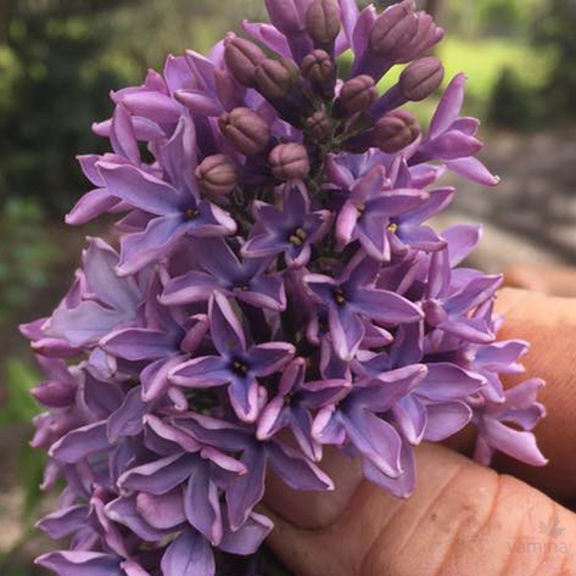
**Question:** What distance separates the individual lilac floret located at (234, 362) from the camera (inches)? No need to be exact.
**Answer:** ~7 in

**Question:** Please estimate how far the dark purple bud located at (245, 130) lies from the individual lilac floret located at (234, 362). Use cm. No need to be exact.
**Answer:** ~3 cm

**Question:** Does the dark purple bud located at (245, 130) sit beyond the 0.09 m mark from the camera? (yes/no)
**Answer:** Yes

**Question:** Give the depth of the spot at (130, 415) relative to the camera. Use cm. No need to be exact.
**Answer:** ~18 cm

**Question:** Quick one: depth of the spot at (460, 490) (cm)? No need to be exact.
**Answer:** ~19 cm

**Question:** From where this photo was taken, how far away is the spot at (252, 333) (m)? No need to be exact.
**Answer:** ~0.18 m

